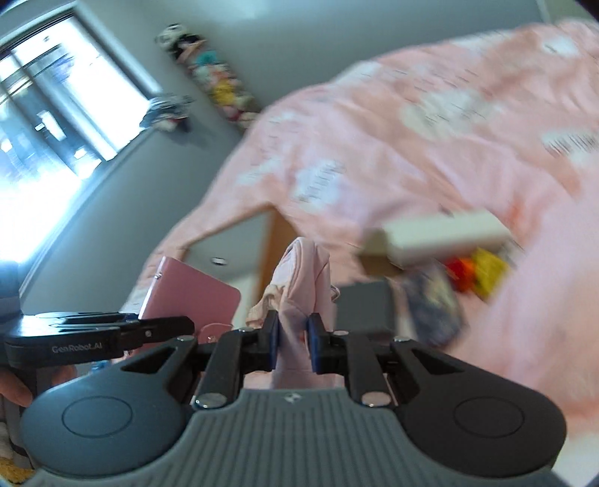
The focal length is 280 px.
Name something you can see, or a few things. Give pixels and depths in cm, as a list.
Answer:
- small pink pouch (300, 277): 14.0 cm

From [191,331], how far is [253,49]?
2.16 m

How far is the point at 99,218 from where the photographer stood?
50.39 inches

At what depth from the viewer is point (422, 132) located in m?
0.48

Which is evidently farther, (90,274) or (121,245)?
(121,245)

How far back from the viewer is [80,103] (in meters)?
1.28

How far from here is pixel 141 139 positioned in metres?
1.51

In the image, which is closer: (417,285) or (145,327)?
(145,327)

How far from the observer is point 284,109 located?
3.530 ft

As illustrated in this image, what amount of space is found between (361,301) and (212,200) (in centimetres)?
72.1

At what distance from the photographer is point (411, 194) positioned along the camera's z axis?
1.276ft

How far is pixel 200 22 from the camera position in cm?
152.9

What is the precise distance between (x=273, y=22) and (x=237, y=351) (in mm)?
2155

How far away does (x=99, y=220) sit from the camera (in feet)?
4.18

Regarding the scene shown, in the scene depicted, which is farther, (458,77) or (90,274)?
(90,274)

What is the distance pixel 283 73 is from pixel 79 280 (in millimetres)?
1924

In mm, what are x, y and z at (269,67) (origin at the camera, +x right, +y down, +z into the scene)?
(-186, -1394, 1778)

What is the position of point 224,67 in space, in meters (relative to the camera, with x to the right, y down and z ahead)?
(-0.535, -1.414, 1.762)
